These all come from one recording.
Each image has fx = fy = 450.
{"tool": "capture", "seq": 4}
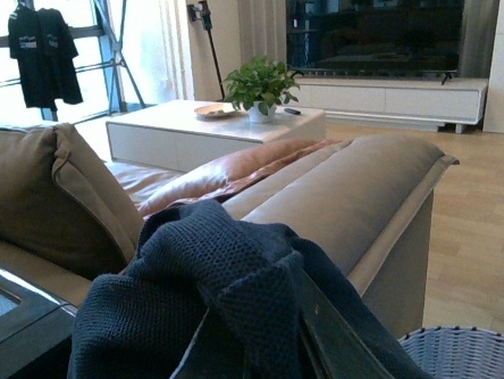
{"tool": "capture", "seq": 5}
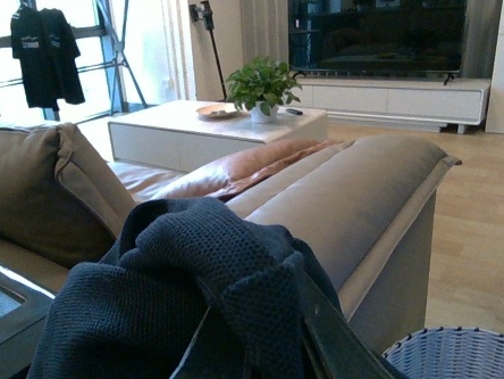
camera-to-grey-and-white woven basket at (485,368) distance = 0.966 m
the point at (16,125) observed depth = 0.666 m
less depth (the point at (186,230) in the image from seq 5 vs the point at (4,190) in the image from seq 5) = The point at (186,230) in the image from seq 5
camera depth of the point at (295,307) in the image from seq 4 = 0.073 m
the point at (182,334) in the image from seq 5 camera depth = 0.087 m
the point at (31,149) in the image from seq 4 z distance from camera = 0.604 m
